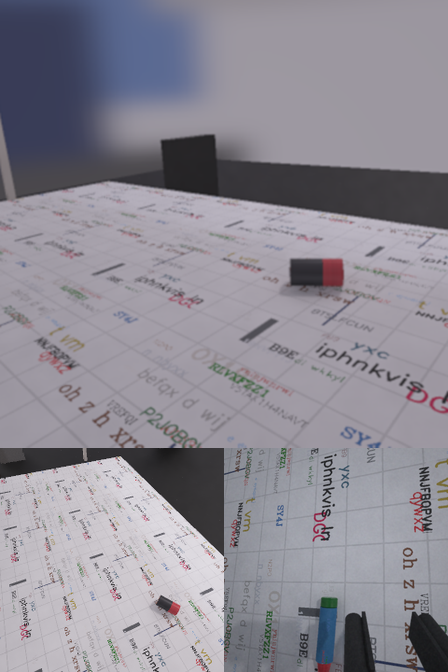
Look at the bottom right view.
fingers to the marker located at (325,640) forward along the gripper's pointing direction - 4.9 cm.
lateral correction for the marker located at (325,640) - Left.
